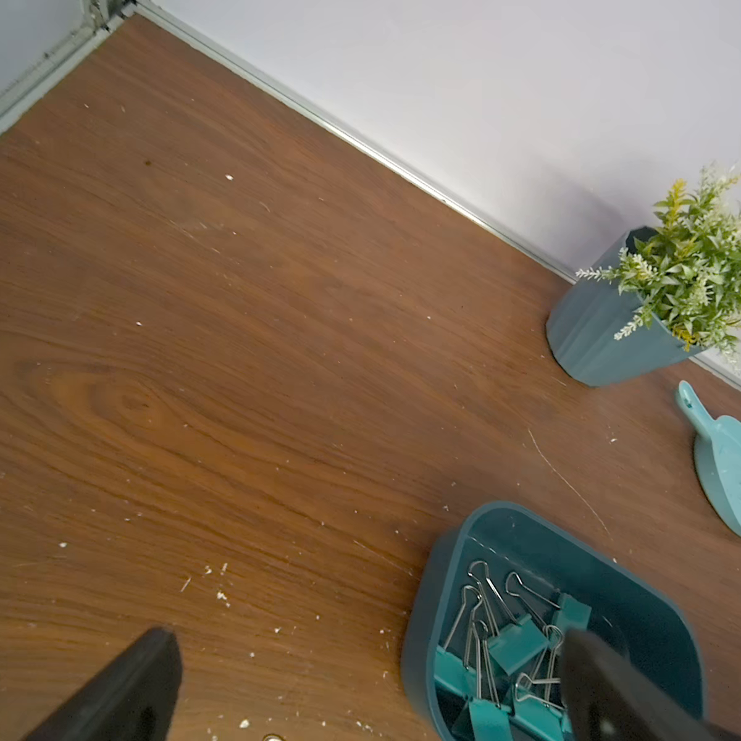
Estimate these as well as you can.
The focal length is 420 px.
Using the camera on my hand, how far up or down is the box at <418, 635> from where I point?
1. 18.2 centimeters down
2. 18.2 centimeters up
1. 18.2 centimeters down
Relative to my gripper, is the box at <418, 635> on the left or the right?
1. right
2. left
1. right
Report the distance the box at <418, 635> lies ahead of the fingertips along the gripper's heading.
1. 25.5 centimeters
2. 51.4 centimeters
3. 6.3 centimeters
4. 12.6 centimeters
4. 12.6 centimeters
